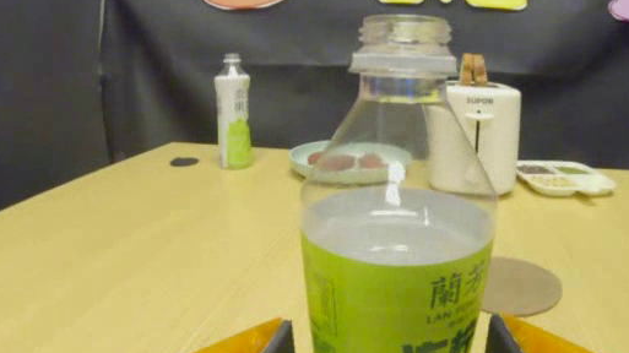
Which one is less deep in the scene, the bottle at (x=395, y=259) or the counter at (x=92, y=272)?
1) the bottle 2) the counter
1)
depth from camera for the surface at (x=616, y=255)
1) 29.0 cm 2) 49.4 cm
1)
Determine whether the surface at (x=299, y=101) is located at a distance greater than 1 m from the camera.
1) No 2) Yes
1)
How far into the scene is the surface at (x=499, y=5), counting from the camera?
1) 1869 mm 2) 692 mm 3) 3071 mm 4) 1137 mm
2)
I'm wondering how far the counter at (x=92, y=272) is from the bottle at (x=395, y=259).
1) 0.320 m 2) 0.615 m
1)
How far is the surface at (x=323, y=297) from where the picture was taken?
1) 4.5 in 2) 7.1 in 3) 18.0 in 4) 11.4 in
1)
